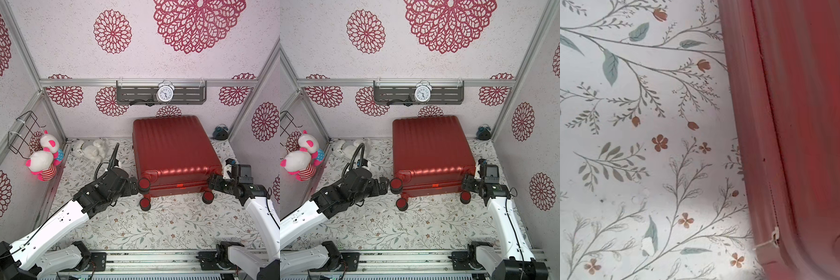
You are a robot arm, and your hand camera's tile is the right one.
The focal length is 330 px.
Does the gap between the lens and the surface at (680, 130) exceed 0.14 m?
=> Yes.
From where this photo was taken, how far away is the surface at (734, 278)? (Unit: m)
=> I'd say 0.304 m.
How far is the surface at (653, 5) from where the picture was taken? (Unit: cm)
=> Depth: 40.3 cm.
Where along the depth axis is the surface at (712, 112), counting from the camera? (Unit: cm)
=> Around 36.7 cm.
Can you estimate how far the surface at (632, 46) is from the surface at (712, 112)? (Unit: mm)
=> Looks like 102 mm.
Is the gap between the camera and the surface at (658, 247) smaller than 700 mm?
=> Yes.
